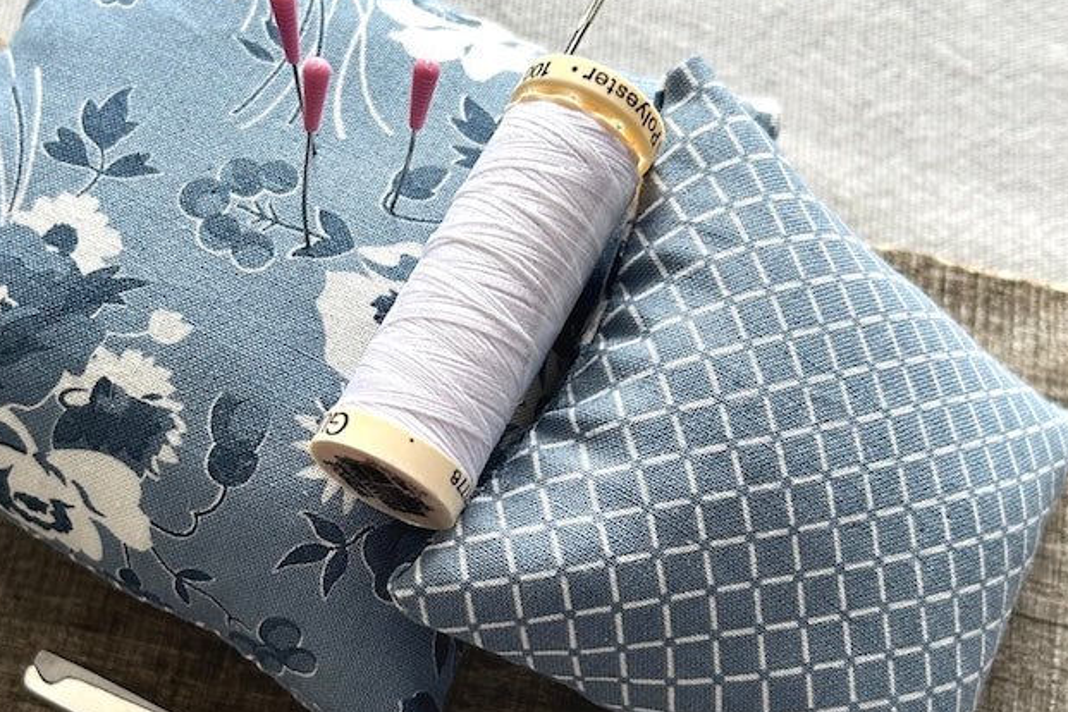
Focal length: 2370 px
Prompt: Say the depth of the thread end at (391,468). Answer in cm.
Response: 30.4 centimetres

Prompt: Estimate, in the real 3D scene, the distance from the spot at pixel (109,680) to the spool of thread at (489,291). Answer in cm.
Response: 8.4 centimetres

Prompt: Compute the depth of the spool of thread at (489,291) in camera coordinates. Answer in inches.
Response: 12.3 inches

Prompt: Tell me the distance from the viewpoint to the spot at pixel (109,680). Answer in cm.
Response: 34.8 centimetres

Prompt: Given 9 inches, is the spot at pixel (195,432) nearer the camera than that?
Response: no

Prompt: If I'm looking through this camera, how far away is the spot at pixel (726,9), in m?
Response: 0.458 metres

